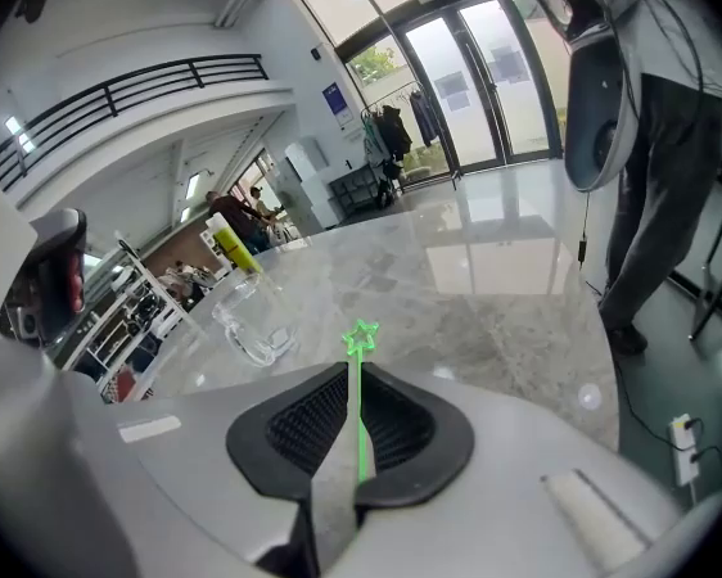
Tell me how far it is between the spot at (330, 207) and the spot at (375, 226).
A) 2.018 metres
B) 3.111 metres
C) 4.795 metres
B
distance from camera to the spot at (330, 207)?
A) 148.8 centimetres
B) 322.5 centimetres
B
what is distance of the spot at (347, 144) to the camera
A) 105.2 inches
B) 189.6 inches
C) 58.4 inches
A
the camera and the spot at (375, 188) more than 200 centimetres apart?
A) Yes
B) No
A
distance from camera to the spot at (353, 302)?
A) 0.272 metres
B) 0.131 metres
A
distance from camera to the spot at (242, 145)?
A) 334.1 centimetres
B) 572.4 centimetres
A
